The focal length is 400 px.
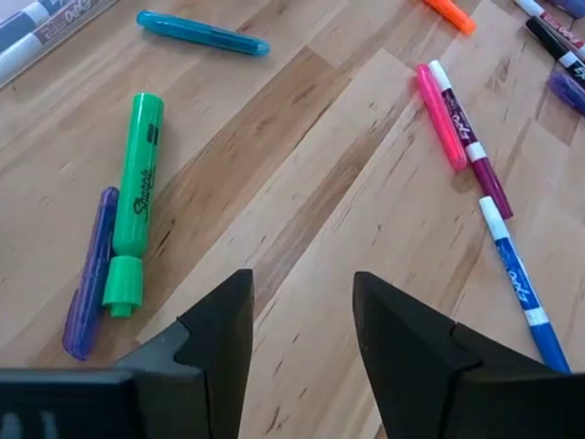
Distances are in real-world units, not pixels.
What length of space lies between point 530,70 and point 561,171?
102mm

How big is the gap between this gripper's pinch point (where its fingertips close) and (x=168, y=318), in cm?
11.8

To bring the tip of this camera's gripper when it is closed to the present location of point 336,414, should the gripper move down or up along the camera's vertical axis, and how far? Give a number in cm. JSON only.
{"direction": "down", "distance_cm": 8.2}

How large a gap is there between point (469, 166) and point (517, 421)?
278mm

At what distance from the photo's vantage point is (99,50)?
24.3 cm

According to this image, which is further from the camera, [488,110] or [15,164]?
[488,110]

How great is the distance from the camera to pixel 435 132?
0.989 feet

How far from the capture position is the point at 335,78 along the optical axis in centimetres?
29.2

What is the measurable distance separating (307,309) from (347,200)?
0.08 metres

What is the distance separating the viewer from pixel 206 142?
0.24 meters

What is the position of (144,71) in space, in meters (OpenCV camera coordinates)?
(-0.094, -0.094, 0.247)

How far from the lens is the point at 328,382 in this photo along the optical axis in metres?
0.21

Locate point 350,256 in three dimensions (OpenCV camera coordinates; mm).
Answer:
(35, 23, 244)

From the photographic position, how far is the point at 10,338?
0.18 metres

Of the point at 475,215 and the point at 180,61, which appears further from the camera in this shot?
the point at 475,215

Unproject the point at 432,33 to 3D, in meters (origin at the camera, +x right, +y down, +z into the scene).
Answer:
(0.118, -0.158, 0.342)

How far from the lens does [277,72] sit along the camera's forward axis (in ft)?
0.91

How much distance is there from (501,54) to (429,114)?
119 millimetres

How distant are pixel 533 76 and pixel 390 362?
37.5 cm

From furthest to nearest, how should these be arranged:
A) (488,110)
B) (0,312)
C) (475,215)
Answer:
(488,110) > (475,215) > (0,312)

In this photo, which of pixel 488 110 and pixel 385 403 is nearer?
pixel 385 403

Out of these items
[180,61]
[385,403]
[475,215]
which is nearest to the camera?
[385,403]

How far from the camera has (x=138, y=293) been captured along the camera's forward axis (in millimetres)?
190

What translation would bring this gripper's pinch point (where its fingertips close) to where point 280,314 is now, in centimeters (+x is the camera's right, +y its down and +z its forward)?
(-1.2, 3.2, 10.9)

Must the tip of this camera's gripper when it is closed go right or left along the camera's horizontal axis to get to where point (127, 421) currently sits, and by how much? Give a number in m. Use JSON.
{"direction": "left", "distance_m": 0.020}

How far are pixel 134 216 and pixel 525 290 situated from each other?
0.809ft

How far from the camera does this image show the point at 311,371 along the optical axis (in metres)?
0.21
